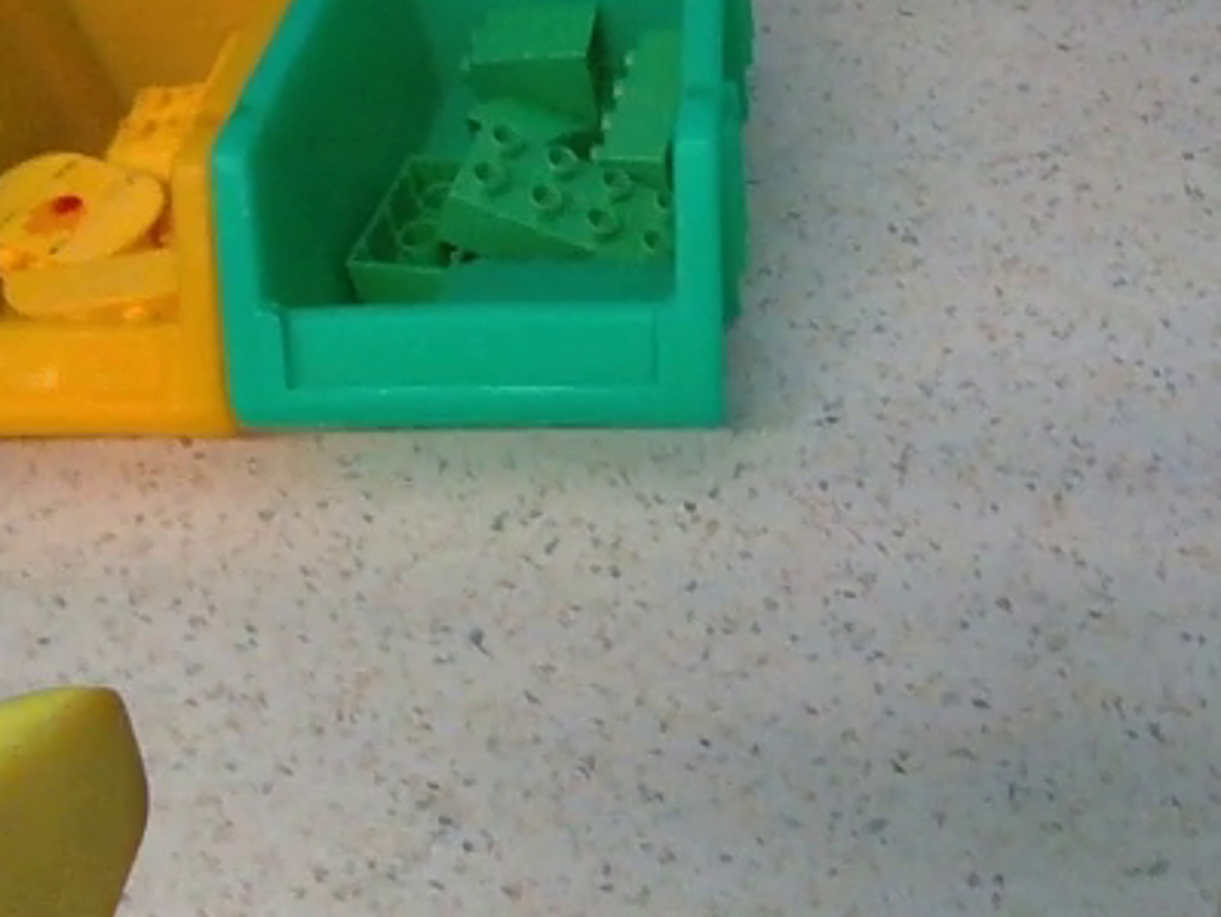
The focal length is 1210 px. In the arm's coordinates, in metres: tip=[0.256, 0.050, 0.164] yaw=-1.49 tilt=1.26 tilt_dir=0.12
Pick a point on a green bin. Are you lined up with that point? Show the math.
Green bin: at (480, 360)
Where the gripper would land if lowered vertically: below the image
Offset right in the image ≈ -0.070 m
Offset up in the image ≈ 0.150 m
Image right, in the arm's axes = (cos(yaw), sin(yaw)) = (cos(-1.49), sin(-1.49)) = (0.081, -0.997)
Image up, in the arm's axes = (-sin(yaw), cos(yaw)) = (0.997, 0.081)
Move = offset right × image right + offset up × image up = -0.070 × (0.081, -0.997) + 0.150 × (0.997, 0.081) = (0.144, 0.082) m
Goal = tip + move = (0.256, 0.050) + (0.144, 0.082) = (0.400, 0.132) m
Length of the move = √(0.144² + 0.082²) = 0.166 m
Lined up (within 0.02 m)? 0.166 ≥ 0.02, so no
